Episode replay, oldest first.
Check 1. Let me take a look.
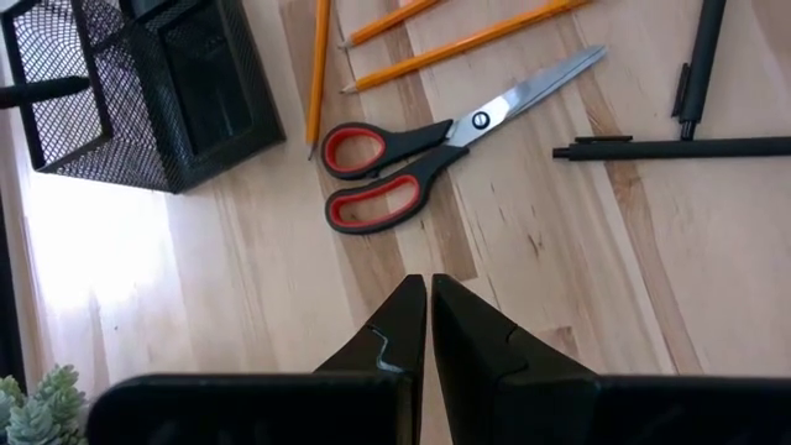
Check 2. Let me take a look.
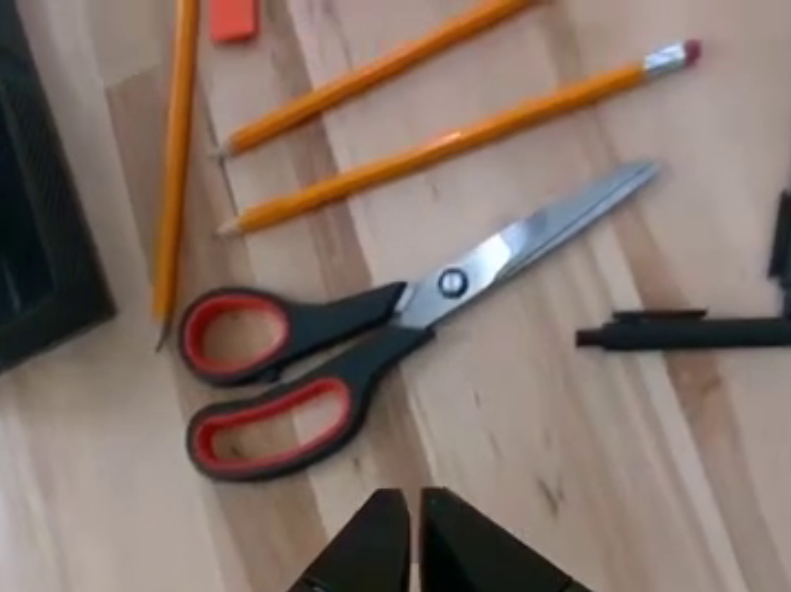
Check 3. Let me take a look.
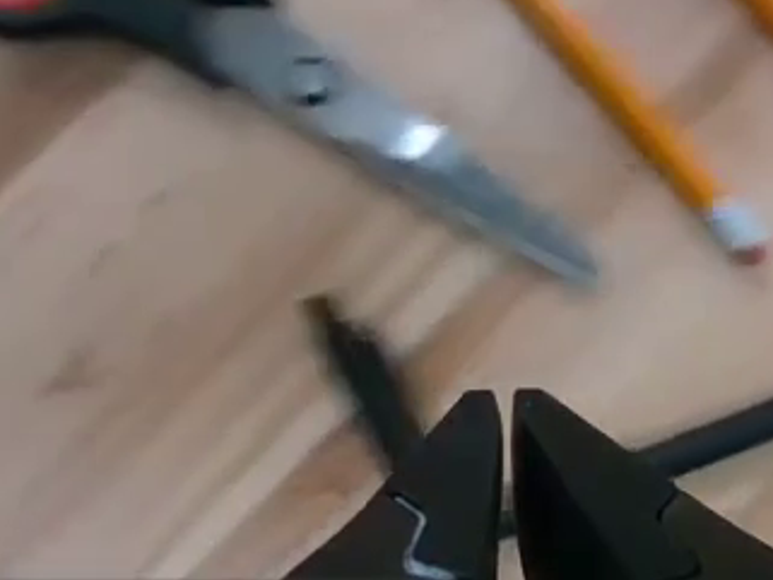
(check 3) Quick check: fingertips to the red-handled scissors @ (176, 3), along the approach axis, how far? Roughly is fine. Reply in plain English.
About 0.07m along the axis.
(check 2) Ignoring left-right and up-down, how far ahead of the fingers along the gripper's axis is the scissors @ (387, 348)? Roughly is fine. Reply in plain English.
0.15m.
